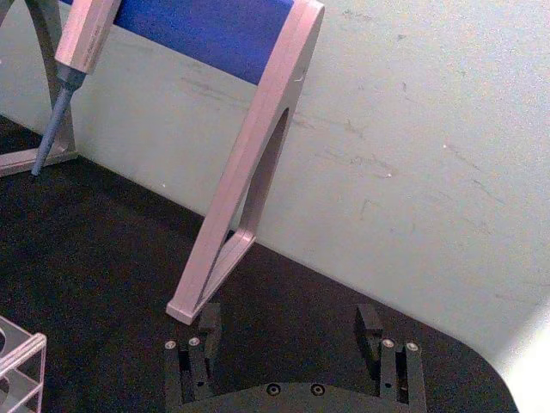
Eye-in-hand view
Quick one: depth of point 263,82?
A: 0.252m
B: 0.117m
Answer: A
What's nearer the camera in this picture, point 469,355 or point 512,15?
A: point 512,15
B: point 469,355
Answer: A
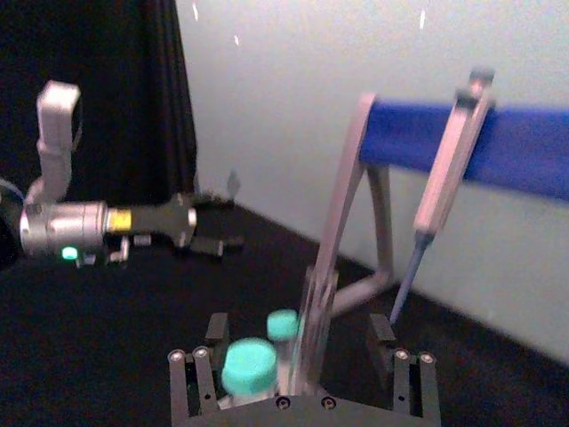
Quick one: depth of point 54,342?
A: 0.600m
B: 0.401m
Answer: B
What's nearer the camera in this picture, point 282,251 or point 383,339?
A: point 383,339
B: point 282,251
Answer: A
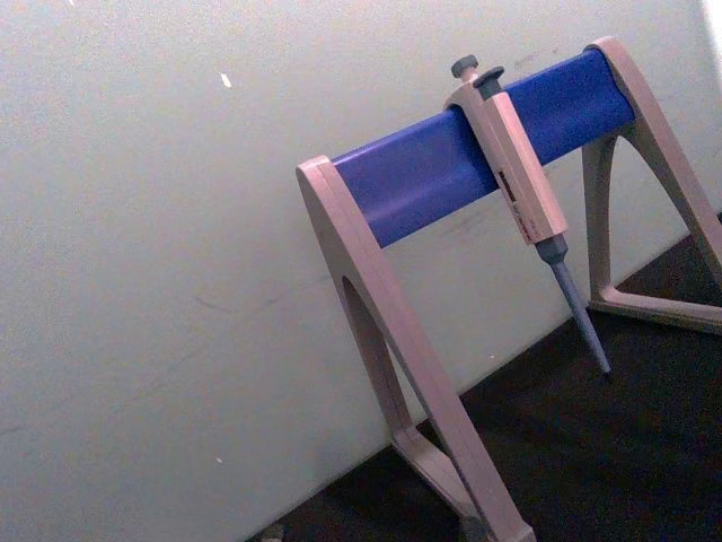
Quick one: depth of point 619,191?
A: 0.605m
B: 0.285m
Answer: A
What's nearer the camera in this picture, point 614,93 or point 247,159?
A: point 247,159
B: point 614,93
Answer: B
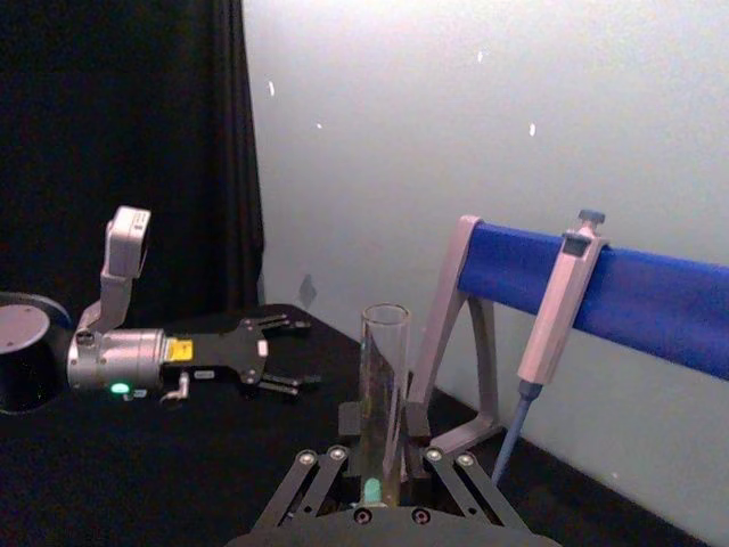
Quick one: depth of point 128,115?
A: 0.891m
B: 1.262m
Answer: A
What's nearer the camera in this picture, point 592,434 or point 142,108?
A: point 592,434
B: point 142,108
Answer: A
